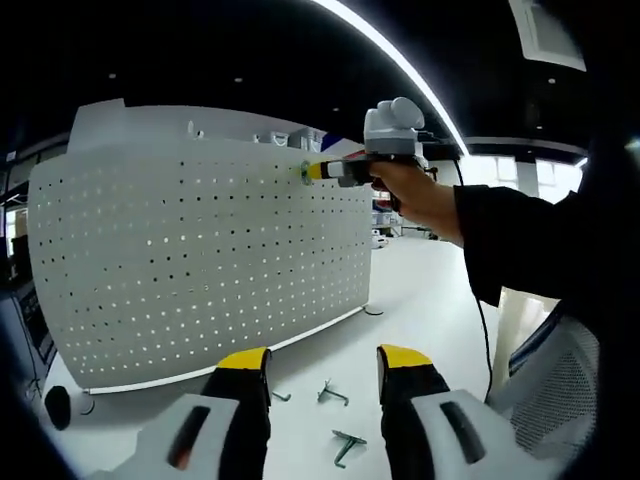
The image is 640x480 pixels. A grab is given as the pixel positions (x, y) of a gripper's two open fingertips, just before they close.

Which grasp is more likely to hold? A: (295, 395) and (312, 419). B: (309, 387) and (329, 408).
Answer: B

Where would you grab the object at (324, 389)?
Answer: [[310, 395], [351, 395]]

